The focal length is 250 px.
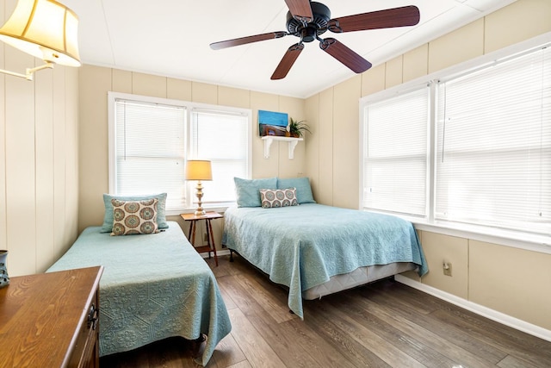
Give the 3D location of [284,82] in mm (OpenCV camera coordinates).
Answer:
(134, -1502, 3752)

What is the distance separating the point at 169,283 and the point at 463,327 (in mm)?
2226

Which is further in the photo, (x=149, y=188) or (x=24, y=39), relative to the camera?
(x=149, y=188)

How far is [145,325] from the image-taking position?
151 centimetres

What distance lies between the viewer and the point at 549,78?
1849mm

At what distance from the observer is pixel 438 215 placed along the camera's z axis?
2549 millimetres

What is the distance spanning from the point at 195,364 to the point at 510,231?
2586 millimetres

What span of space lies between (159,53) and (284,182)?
7.65ft

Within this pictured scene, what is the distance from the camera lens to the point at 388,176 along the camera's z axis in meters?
3.05

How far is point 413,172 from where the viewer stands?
278cm

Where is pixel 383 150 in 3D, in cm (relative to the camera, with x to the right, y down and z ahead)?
(132, -41, 310)

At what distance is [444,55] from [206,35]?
7.59 feet

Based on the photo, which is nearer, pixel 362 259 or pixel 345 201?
pixel 362 259

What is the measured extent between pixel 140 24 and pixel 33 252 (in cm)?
201

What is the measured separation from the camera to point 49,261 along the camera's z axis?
1965mm

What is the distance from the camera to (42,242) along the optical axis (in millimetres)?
1807

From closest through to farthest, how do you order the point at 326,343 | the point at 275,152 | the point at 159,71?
the point at 326,343 → the point at 159,71 → the point at 275,152

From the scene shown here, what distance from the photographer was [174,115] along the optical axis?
3.51m

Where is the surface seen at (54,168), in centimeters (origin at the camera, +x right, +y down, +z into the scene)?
(-181, -13, 208)

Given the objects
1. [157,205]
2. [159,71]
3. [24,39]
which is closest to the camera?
[24,39]

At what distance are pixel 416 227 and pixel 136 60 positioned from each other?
3691 mm

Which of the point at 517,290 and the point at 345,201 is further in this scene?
the point at 345,201

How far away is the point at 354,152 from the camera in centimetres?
346
